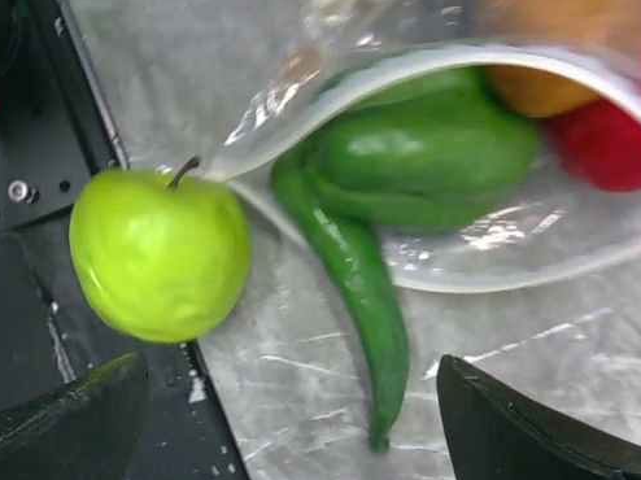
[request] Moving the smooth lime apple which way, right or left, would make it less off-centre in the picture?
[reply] right
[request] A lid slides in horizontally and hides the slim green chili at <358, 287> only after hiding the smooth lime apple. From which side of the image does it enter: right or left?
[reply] left
